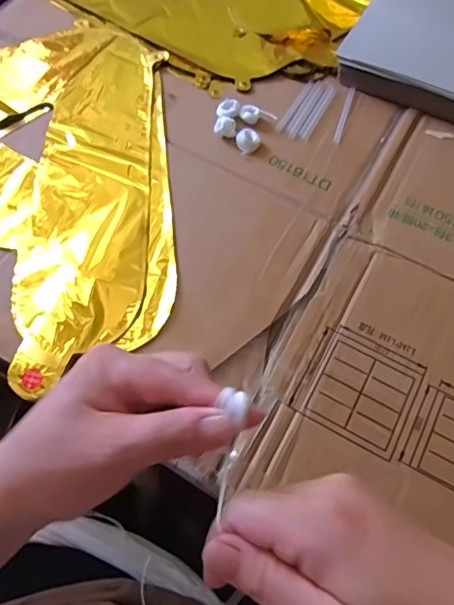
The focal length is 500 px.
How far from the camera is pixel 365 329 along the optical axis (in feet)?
1.345

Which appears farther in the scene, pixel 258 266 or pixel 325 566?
pixel 258 266

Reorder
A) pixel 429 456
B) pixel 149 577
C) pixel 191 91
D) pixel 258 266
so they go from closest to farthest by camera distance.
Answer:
pixel 429 456
pixel 258 266
pixel 149 577
pixel 191 91

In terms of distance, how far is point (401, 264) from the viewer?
43.5cm

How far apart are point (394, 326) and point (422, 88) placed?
274mm

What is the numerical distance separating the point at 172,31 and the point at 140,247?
0.291 meters

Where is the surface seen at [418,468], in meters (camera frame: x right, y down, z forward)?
(0.138, 0.119, 0.367)

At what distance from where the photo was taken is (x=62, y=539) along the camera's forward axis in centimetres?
48.3

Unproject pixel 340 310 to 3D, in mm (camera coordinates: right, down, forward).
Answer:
(94, 7, 417)

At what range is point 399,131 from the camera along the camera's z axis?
1.678ft

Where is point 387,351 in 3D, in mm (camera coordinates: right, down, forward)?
(128, 39, 403)

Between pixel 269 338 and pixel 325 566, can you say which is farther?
pixel 269 338

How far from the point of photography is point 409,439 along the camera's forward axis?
37.5 cm

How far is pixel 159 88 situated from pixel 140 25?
0.350 feet

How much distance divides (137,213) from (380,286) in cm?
22.3

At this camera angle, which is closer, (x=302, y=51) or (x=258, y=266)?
(x=258, y=266)

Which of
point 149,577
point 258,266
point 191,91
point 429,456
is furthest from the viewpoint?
point 191,91

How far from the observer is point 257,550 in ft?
0.695

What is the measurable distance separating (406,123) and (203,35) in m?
0.245

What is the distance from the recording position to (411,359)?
40.1 centimetres

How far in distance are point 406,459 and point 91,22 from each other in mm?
569

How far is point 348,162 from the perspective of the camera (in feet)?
1.608

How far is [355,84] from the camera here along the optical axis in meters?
0.534
